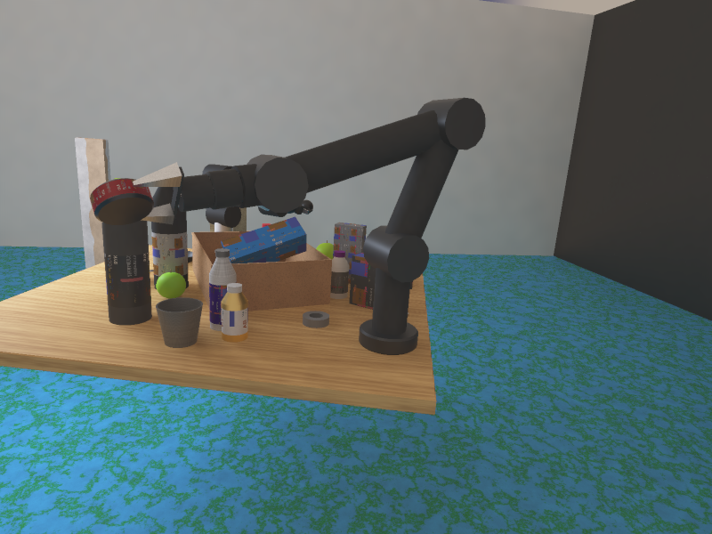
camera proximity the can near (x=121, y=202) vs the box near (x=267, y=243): the can
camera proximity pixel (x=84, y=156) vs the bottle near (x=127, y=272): the bottle near (x=127, y=272)
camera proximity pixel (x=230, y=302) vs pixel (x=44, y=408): pixel (x=230, y=302)
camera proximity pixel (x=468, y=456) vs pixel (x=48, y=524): pixel (x=48, y=524)
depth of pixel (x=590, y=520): 1.51 m
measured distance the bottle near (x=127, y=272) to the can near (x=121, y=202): 0.35 m
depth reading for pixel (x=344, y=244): 1.41 m
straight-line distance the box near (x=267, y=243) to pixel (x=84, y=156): 1.67 m
